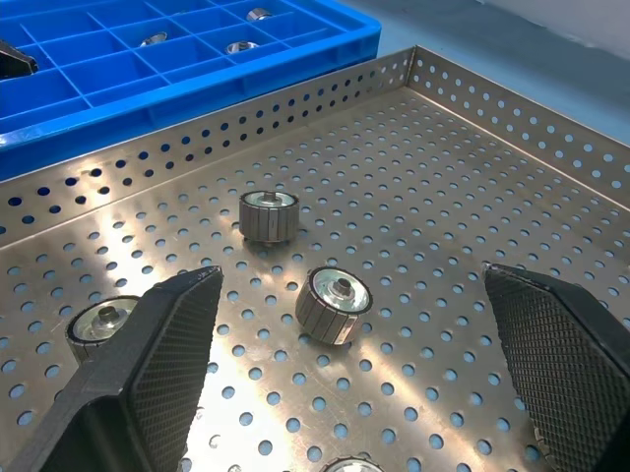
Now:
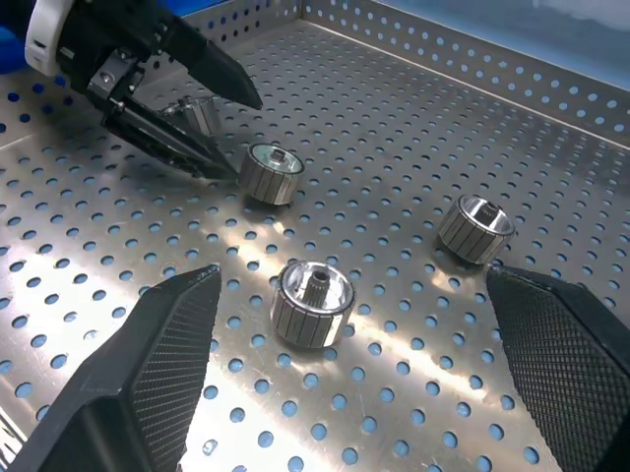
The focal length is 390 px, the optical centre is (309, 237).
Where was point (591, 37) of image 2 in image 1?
out of view
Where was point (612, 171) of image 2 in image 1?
out of view
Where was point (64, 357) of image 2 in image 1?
out of view
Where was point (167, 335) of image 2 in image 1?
on the gripper
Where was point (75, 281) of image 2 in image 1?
hidden
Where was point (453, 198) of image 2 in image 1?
hidden
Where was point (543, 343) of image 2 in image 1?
on the gripper
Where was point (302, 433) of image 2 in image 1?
out of view
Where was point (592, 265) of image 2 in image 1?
out of view
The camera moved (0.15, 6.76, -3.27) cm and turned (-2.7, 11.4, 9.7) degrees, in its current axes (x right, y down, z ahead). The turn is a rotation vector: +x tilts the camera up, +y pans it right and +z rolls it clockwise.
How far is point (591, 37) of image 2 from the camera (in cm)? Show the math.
Match in image 1: out of view, so can't triangulate
Depth by eye ≈ 48.1 cm
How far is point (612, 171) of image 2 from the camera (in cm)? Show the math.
Match in image 1: out of view, so can't triangulate
Depth by eye ≈ 32.3 cm
